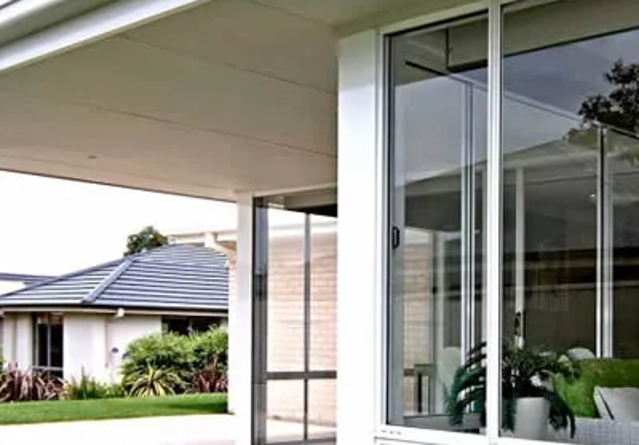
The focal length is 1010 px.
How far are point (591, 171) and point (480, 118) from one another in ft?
1.62

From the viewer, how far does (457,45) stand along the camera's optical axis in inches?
165

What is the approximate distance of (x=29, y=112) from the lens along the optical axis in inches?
258

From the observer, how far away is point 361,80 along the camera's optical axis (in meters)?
4.44

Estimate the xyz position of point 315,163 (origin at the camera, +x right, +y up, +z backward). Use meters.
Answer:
(-0.02, 0.48, -8.39)

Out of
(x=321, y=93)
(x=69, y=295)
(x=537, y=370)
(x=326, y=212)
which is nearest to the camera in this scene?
(x=537, y=370)

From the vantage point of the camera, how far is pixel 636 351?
390 cm

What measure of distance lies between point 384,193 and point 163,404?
13893mm

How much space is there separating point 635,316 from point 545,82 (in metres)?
1.00

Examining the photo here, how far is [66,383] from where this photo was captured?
67.1 feet

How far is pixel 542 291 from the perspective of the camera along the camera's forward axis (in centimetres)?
387

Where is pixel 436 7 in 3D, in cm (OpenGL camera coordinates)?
(48, 87, -416)

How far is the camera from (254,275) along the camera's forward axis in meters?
9.98

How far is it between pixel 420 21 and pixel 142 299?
20.6 metres

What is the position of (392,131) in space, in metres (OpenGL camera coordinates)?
(0.31, 0.39, -4.36)

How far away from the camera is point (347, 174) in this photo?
175 inches

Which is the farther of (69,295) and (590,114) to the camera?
(69,295)

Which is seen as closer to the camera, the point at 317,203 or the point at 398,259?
the point at 398,259

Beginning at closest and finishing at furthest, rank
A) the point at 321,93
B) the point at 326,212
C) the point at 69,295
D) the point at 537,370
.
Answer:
the point at 537,370
the point at 321,93
the point at 326,212
the point at 69,295

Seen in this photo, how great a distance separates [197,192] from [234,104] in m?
4.23

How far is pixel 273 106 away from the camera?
6196mm

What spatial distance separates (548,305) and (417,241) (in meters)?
0.64

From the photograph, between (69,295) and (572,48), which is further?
(69,295)
